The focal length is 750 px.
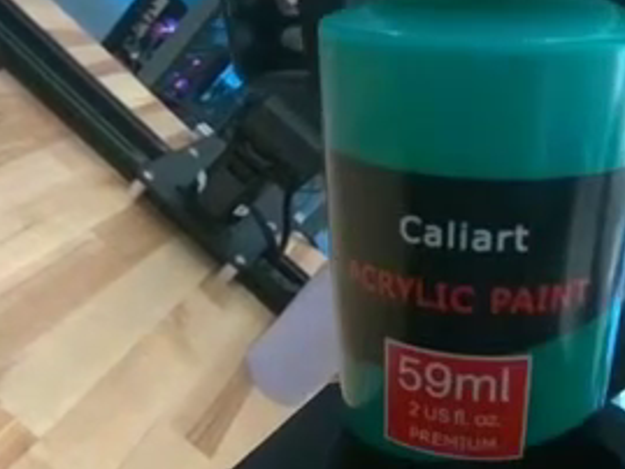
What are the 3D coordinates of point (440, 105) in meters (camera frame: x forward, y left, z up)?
(0.068, -0.012, 0.012)

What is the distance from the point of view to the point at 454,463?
0.256ft

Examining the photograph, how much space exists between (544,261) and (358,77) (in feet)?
0.082

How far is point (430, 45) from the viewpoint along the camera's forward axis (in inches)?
2.63

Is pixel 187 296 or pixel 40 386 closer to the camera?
pixel 40 386

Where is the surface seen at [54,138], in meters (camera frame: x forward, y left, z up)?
(0.667, 0.214, 0.080)

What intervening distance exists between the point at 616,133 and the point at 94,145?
0.672 meters

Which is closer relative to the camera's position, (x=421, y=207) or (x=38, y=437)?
(x=421, y=207)

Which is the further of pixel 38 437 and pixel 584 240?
pixel 38 437

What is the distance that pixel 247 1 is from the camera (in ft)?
0.584

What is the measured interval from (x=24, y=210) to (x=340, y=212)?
0.530 meters

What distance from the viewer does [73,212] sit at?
23.82 inches

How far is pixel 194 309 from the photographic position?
0.619 meters

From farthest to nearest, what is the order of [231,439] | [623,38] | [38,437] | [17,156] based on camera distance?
[17,156]
[231,439]
[38,437]
[623,38]

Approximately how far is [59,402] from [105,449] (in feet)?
0.126

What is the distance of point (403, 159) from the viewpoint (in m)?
0.071

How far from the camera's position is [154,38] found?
255.4 cm

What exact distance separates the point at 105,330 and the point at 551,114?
49.5 cm

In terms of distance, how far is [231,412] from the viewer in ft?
1.818

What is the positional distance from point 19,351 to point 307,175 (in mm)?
289

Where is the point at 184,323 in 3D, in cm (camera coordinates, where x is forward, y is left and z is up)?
(59.8, 9.7, -7.0)

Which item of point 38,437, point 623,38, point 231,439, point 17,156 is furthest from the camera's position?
point 17,156

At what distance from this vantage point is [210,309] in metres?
0.635
